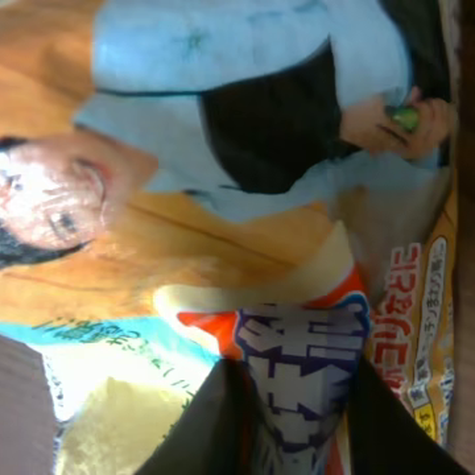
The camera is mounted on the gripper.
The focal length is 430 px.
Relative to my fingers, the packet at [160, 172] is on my left.
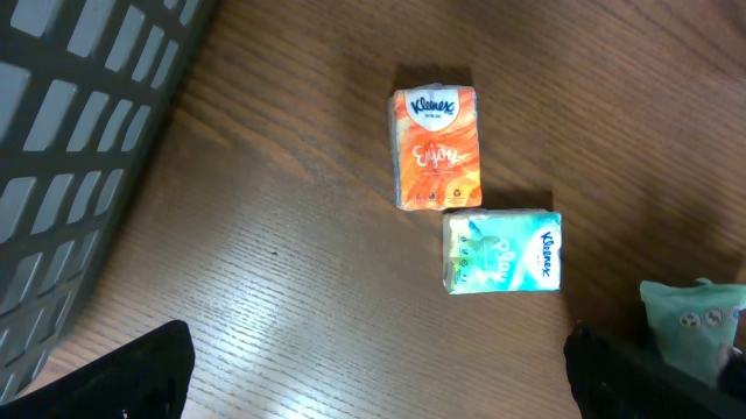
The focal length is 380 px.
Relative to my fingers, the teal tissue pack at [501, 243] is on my right.
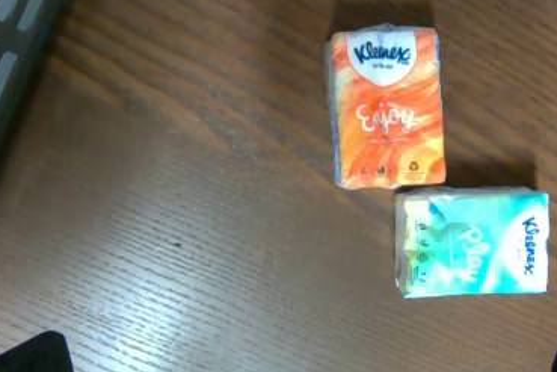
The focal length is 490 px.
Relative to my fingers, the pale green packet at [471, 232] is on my right.
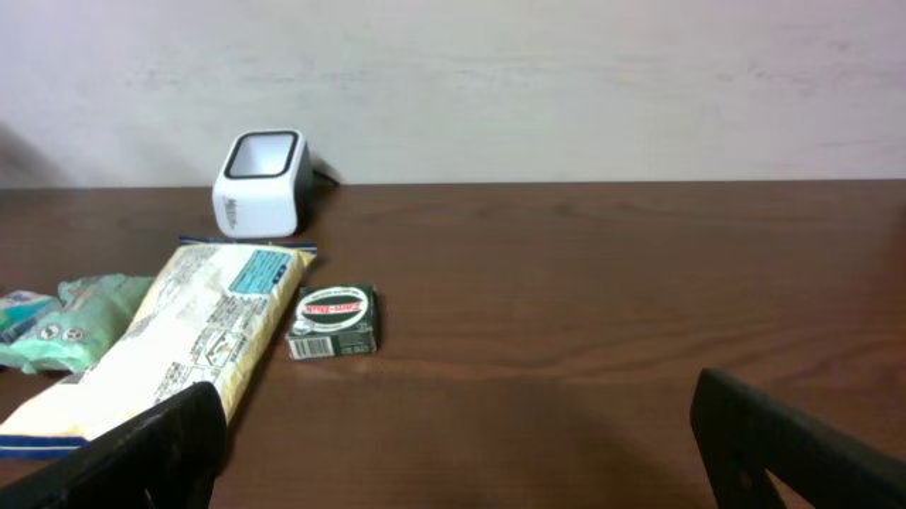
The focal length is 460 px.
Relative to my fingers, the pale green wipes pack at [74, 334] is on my left.
